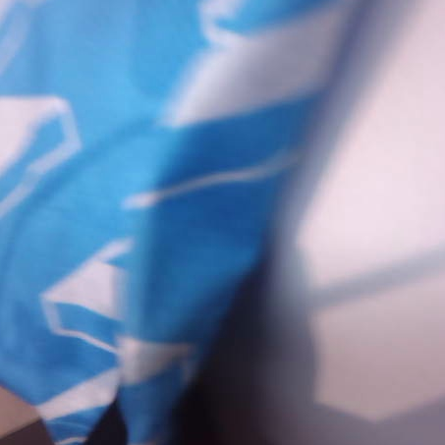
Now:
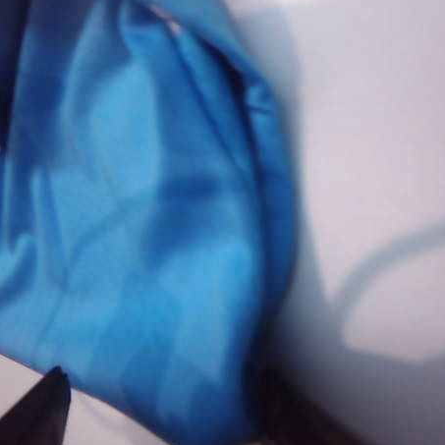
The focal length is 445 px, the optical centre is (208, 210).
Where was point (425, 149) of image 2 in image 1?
out of view
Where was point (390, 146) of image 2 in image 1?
out of view
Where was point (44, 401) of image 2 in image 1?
on the gripper
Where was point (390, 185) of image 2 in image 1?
out of view
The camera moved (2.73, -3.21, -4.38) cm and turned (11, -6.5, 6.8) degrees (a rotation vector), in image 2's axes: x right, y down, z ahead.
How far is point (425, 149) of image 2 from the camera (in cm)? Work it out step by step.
Match in image 1: out of view, so can't triangulate
Estimated depth: about 8.0 cm
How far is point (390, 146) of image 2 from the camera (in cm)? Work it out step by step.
Match in image 1: out of view, so can't triangulate
Estimated depth: about 8.4 cm
